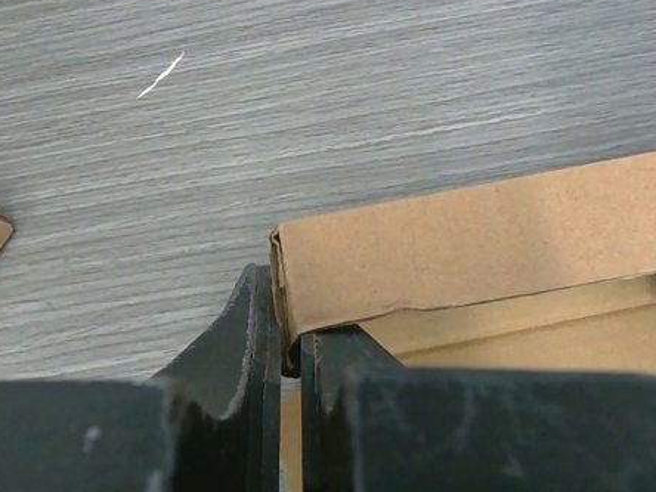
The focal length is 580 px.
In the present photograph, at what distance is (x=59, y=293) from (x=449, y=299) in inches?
6.41

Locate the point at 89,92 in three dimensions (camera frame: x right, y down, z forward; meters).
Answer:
(-0.098, -0.063, 0.230)

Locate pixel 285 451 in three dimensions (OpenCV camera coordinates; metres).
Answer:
(-0.014, 0.065, 0.188)

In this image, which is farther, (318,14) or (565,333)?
(318,14)

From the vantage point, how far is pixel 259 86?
22.2 cm

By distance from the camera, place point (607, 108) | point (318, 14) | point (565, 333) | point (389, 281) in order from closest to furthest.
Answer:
1. point (389, 281)
2. point (565, 333)
3. point (607, 108)
4. point (318, 14)

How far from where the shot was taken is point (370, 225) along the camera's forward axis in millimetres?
106

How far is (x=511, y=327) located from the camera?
0.184 metres

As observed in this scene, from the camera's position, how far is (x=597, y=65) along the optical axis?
210 millimetres

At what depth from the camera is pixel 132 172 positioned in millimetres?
219

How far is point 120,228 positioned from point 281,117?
0.242 feet

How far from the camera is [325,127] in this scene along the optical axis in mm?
215

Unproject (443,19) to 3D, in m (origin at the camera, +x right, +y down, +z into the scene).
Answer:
(0.045, -0.087, 0.221)

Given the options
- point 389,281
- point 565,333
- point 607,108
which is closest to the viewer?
point 389,281

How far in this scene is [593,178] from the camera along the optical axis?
108 mm

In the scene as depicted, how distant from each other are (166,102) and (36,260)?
0.257ft

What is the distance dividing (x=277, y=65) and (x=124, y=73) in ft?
0.208

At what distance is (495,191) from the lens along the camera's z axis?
0.354 feet

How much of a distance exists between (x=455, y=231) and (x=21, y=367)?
17.3cm

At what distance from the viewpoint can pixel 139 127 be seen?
224 millimetres

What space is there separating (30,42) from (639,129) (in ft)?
0.799

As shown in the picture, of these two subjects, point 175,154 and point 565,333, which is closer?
point 565,333
